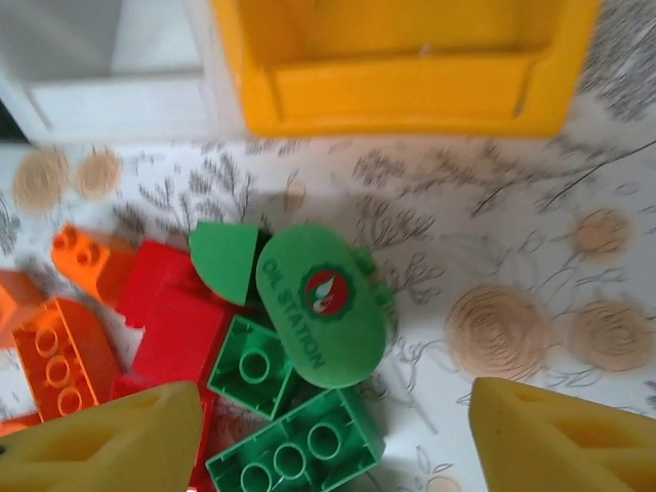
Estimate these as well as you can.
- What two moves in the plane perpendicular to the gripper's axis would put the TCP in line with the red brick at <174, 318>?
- Go 6.4 centimetres left and 2.4 centimetres down.
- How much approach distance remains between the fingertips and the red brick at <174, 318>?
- 6.6 centimetres.
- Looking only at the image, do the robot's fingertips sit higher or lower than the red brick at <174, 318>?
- In the image, the robot's fingertips appear lower than the red brick at <174, 318>.
